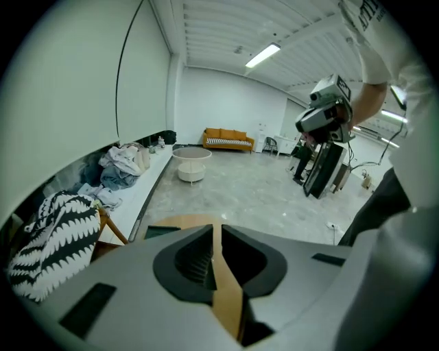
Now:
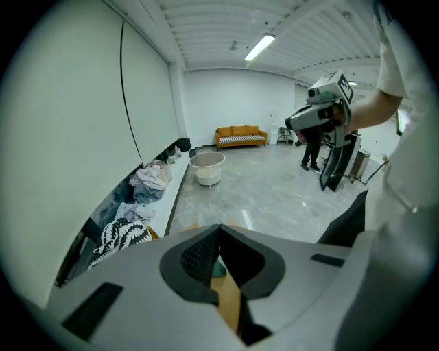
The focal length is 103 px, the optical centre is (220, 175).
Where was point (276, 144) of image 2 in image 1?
[261, 153]
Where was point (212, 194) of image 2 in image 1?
[193, 191]
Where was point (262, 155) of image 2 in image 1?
[247, 160]
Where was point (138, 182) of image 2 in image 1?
[109, 163]
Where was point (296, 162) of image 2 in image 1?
[280, 170]
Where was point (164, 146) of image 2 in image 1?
[147, 133]
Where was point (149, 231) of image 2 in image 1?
[98, 212]
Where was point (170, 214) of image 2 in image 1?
[141, 208]
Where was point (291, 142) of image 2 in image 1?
[275, 152]
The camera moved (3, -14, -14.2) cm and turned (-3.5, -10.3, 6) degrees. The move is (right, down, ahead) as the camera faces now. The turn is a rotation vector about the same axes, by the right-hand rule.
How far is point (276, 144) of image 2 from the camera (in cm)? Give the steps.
In image 1: (261, 153)
Lens distortion: too large to triangulate
Estimated depth ≈ 386.9 cm
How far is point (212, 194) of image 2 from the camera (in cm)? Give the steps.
In image 1: (193, 191)
Lens distortion: small
Corrected for the turn = (193, 191) rotated by (3.5, 10.3, -6) degrees = (214, 186)
Parallax in y = 186 - 194 = -8 px, too small to triangulate
Estimated depth ≈ 166.2 cm
